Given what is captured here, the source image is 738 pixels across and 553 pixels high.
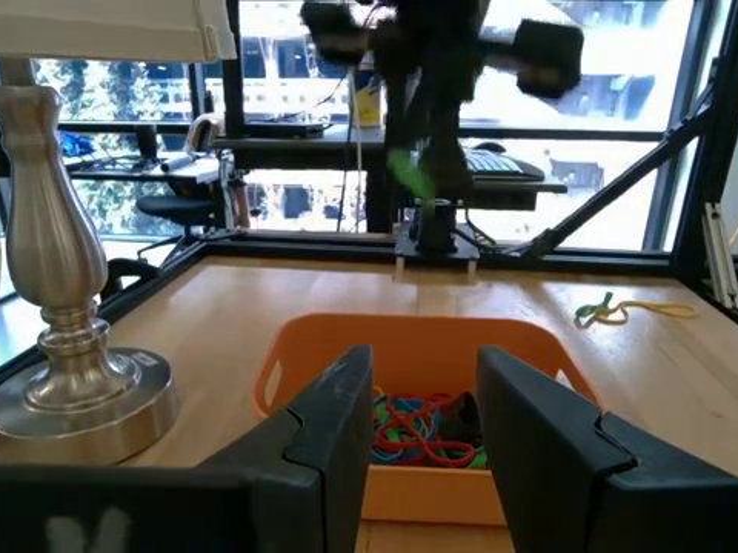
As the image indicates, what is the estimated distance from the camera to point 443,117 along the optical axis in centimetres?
34.8

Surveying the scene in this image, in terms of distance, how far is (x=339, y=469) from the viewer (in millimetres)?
66

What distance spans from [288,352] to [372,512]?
0.131 meters

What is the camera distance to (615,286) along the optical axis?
2.241ft

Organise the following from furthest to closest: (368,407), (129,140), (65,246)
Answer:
(129,140) → (65,246) → (368,407)

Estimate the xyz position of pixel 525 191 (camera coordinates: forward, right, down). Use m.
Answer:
(0.838, 0.262, -0.143)

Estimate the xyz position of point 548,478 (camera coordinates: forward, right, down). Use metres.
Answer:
(0.072, 0.026, 0.029)

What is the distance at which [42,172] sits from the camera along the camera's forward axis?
307 millimetres

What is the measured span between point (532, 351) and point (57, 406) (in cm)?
34.1

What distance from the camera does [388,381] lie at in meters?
0.404

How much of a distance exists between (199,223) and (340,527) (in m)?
2.416

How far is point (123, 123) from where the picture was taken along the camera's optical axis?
246.0 centimetres

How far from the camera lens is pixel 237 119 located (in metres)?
1.110

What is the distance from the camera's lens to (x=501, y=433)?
0.090 m

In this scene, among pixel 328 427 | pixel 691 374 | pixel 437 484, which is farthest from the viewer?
pixel 691 374

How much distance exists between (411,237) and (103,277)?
52.2cm

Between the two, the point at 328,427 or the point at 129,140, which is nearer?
the point at 328,427

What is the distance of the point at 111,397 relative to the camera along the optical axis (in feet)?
1.147

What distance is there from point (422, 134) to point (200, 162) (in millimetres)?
2055

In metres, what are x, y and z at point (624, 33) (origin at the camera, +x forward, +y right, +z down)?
(2.539, 1.305, -1.243)

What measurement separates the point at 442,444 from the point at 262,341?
10.01 inches

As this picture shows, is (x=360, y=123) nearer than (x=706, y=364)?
No

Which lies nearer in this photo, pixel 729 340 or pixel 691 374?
pixel 691 374
